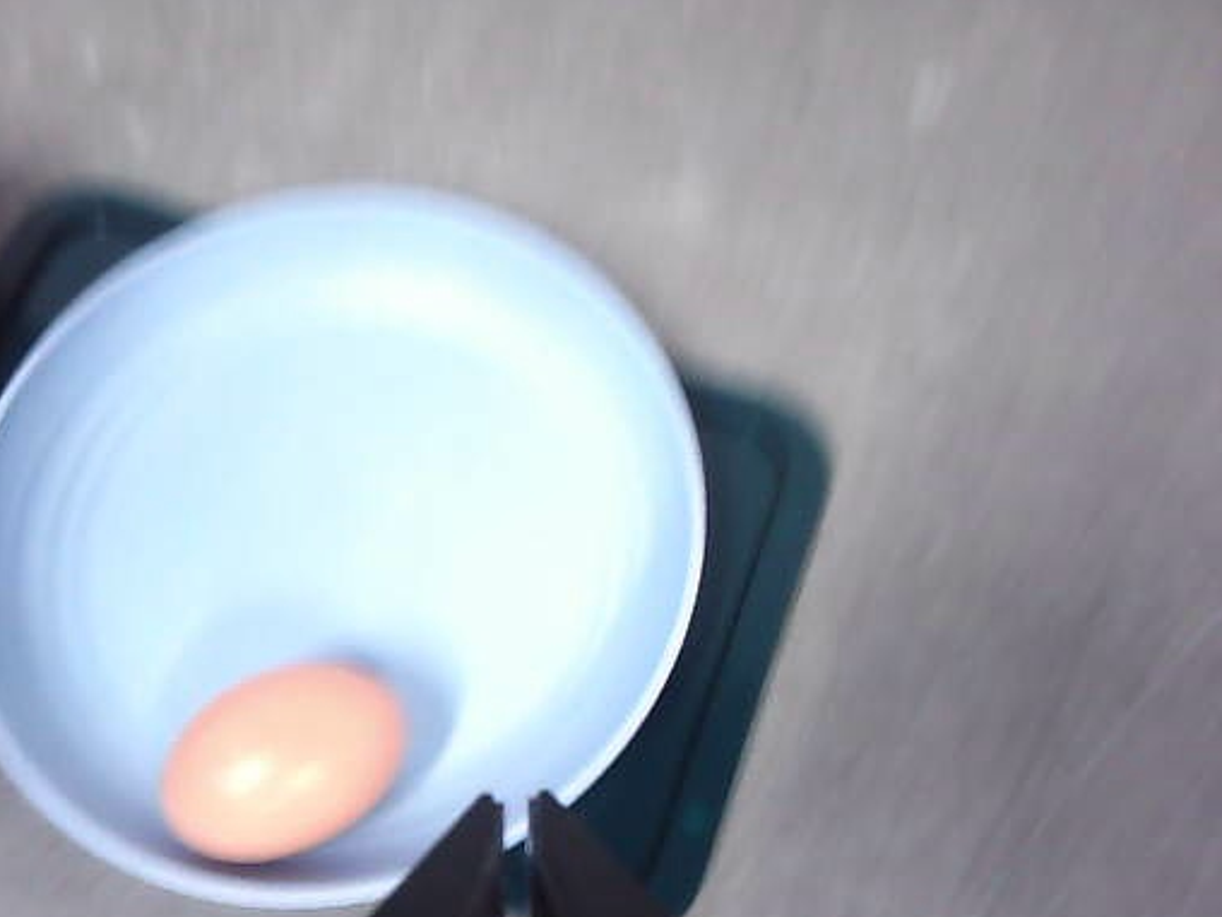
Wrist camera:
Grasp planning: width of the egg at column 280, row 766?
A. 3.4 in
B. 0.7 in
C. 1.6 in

C

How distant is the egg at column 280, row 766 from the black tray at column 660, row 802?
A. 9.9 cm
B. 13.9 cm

A

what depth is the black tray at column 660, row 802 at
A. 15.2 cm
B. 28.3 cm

B

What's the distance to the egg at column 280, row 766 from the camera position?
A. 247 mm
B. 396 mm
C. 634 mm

A

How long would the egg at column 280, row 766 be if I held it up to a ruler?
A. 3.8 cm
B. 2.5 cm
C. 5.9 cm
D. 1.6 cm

C

